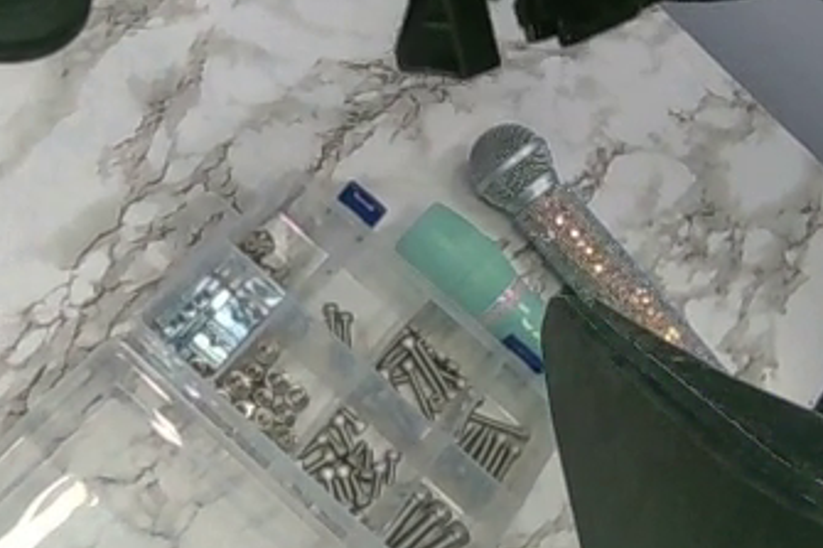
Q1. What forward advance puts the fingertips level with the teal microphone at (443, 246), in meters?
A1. About 0.244 meters

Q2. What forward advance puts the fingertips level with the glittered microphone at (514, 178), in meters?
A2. About 0.298 meters

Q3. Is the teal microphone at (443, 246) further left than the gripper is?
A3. Nope

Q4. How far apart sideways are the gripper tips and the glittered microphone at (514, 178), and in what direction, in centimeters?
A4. Right: 12.8 centimeters

